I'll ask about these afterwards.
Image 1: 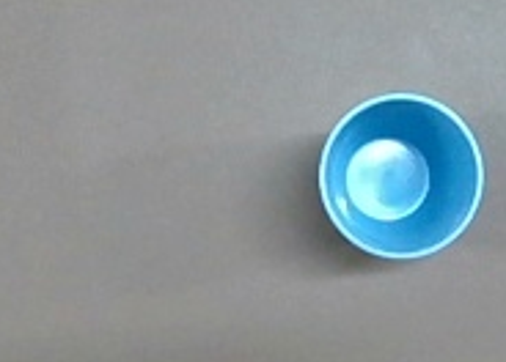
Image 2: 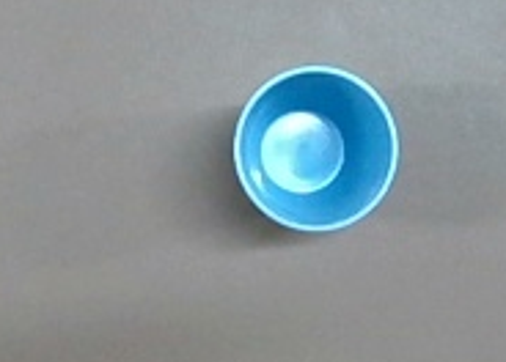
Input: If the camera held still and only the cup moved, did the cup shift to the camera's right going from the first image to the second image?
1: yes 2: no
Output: 2: no
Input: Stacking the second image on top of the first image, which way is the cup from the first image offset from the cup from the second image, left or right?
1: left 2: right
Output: 2: right
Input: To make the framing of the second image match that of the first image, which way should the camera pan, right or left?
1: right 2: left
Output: 2: left
